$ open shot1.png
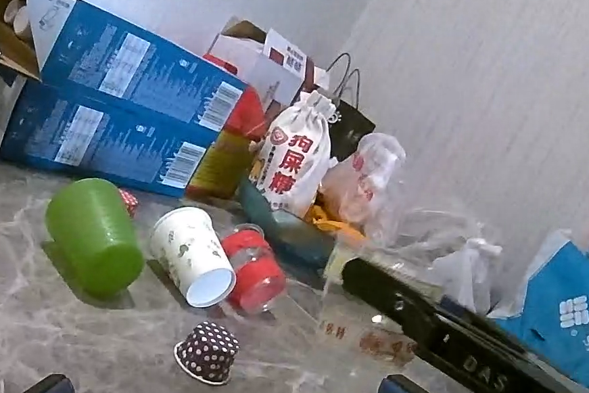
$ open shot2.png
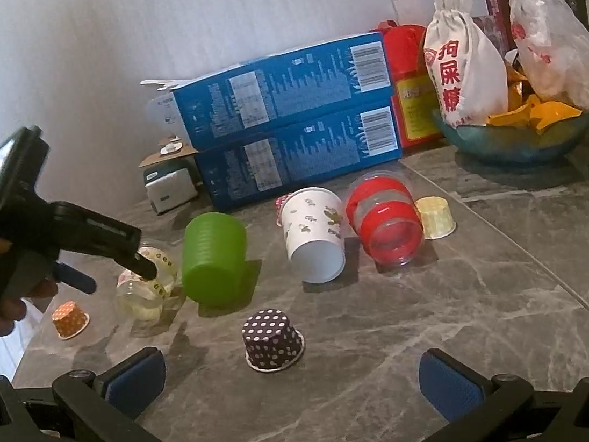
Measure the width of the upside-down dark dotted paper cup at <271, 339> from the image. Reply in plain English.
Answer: Close to 48 mm.
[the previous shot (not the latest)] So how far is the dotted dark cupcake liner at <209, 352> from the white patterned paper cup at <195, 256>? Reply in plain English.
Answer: Somewhere around 116 mm.
